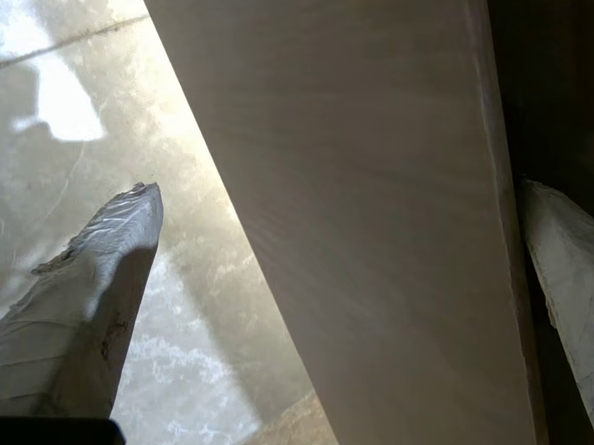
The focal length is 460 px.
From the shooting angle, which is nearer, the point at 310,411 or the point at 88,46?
the point at 88,46

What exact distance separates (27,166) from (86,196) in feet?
0.215

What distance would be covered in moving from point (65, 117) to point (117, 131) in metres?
0.054

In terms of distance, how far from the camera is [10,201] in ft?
1.590

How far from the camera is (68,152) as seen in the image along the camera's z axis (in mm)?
500

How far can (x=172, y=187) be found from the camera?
56.0cm

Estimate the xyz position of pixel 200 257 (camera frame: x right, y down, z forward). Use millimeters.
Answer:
(-125, 45, 592)

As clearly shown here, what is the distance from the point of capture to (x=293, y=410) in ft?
2.282

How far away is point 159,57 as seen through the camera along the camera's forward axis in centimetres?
52.4

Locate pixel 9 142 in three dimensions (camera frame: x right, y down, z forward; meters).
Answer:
(-0.299, -0.083, 0.474)

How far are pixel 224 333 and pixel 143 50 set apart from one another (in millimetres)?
371

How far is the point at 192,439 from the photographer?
63.3 centimetres

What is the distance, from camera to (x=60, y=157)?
49.8 cm

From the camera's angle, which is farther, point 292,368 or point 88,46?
point 292,368

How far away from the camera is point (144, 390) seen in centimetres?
58.9

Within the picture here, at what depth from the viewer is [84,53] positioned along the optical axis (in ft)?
1.602

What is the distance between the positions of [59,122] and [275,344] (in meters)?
0.404

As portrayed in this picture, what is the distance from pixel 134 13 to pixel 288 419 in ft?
1.911

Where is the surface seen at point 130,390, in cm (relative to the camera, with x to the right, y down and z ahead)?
(-21.3, 21.5, 58.1)

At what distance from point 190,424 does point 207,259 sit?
0.771 feet
